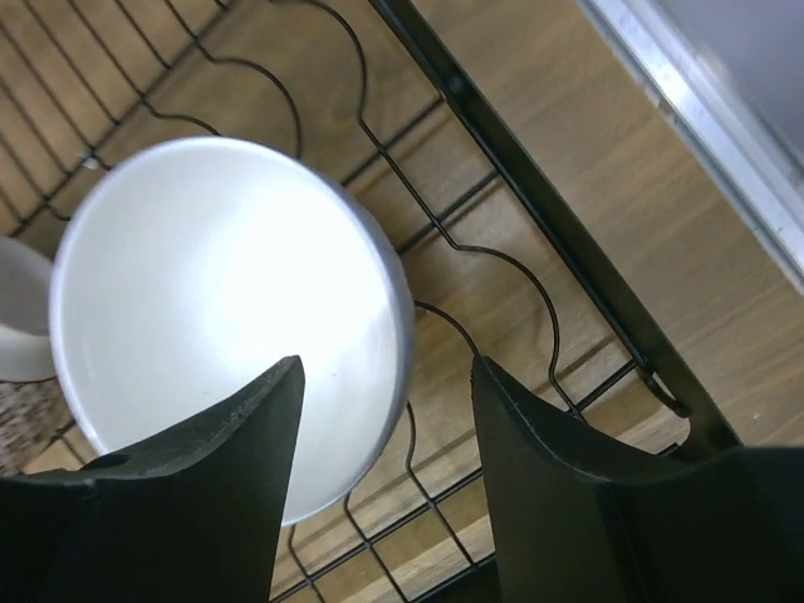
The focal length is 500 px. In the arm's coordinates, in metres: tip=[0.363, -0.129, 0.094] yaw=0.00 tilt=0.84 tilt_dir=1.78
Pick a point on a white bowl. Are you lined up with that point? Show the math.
White bowl: at (214, 260)
Going straight down, the gripper lands at: (387, 367)
Error right in the picture ≈ -0.067 m
Error up in the picture ≈ 0.034 m
Picture right, in the arm's axes = (cos(yaw), sin(yaw)) = (cos(0.00), sin(0.00)) = (1.000, 0.000)
Picture up, in the arm's axes = (-sin(yaw), cos(yaw)) = (0.000, 1.000)
Move = error right · picture right + error up · picture up = -0.067 · (1.000, 0.000) + 0.034 · (0.000, 1.000) = (-0.067, 0.034) m
New position = tip + move = (0.363, -0.129) + (-0.067, 0.034) = (0.296, -0.095) m
Distance to move = √((-0.067)² + 0.034²) = 0.075 m
Lined up (within 0.02 m)? 0.075 ≥ 0.02, so no
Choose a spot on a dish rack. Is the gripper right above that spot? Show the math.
Dish rack: at (54, 185)
Going straight down, the gripper lands at: (387, 367)
Error right in the picture ≈ -0.198 m
Error up in the picture ≈ 0.078 m
Picture right, in the arm's axes = (cos(yaw), sin(yaw)) = (cos(0.00), sin(0.00)) = (1.000, 0.000)
Picture up, in the arm's axes = (-sin(yaw), cos(yaw)) = (0.000, 1.000)
Move = error right · picture right + error up · picture up = -0.198 · (1.000, 0.000) + 0.078 · (0.000, 1.000) = (-0.198, 0.078) m
New position = tip + move = (0.363, -0.129) + (-0.198, 0.078) = (0.165, -0.051) m
Distance to move = √((-0.198)² + 0.078²) = 0.213 m
Lined up (within 0.02 m)? 0.213 ≥ 0.02, so no
